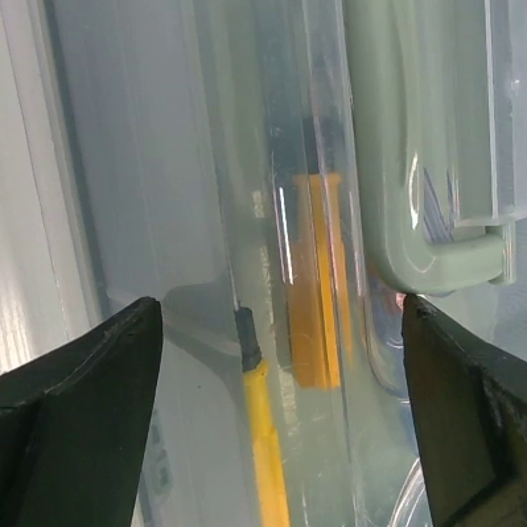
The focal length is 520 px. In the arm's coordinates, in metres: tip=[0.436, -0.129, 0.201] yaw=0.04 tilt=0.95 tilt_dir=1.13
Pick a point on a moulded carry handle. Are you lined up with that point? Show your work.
Moulded carry handle: at (390, 83)
Spot straight below the gripper: (118, 261)
Gap right in the picture ≈ 0.029 m
Gap up in the picture ≈ 0.065 m
Picture right, in the arm's axes = (cos(yaw), sin(yaw)) = (cos(0.04), sin(0.04)) = (0.999, 0.040)
Picture up, in the arm's axes = (-sin(yaw), cos(yaw)) = (-0.040, 0.999)
Move = gap right · picture right + gap up · picture up = 0.029 · (0.999, 0.040) + 0.065 · (-0.040, 0.999) = (0.026, 0.066) m
Goal = tip + move = (0.436, -0.129) + (0.026, 0.066) = (0.462, -0.063) m
Length of the move = √(0.026² + 0.066²) = 0.071 m
Lined up (within 0.02 m)? 0.071 ≥ 0.02, so no
